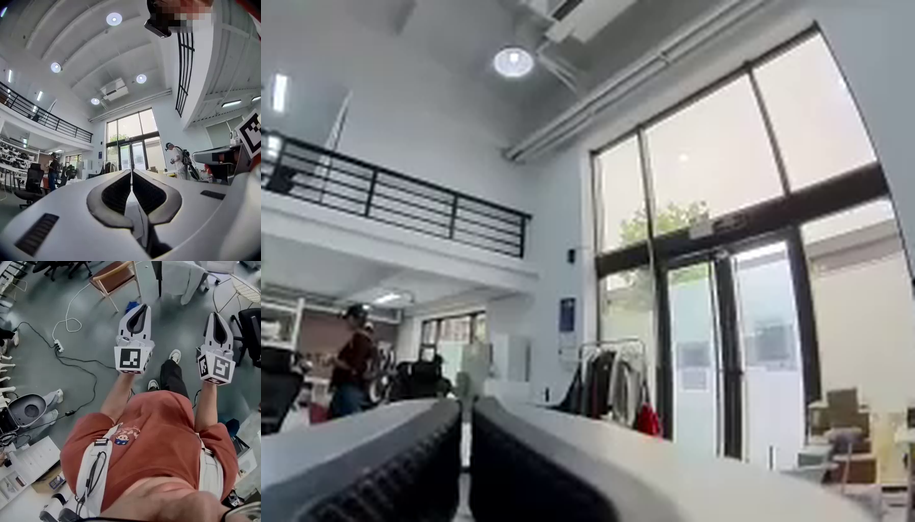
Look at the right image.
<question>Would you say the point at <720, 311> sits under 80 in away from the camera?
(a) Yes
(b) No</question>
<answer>b</answer>
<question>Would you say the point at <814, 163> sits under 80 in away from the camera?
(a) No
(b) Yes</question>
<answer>a</answer>
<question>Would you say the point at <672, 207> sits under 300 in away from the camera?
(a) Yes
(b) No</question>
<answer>a</answer>
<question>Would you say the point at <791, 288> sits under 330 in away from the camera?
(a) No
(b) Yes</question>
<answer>b</answer>
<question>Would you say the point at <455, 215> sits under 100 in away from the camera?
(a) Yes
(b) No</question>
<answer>b</answer>
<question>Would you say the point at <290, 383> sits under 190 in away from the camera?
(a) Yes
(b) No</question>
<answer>a</answer>
